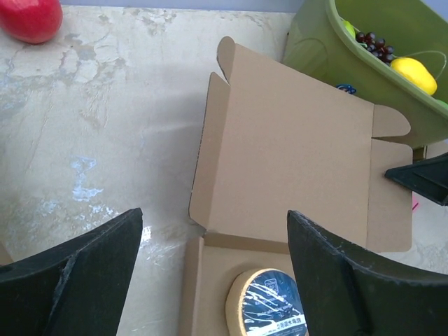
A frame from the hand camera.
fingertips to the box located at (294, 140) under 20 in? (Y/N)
Y
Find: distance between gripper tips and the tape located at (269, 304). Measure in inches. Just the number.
9.2
